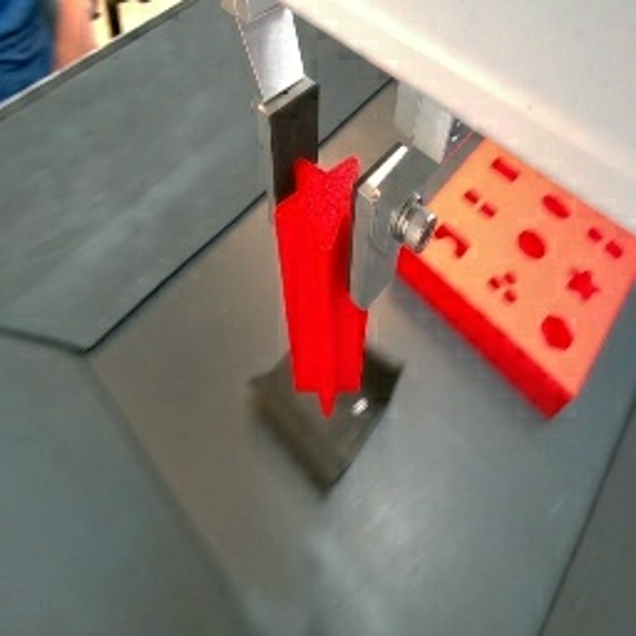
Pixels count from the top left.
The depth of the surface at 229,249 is 53.2 cm.
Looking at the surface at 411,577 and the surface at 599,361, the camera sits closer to the surface at 411,577.
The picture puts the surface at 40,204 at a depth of 43.5 cm.
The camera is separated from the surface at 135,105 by 48.1 cm.
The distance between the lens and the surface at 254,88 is 55.8 cm.
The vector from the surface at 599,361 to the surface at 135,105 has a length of 62.5 cm.
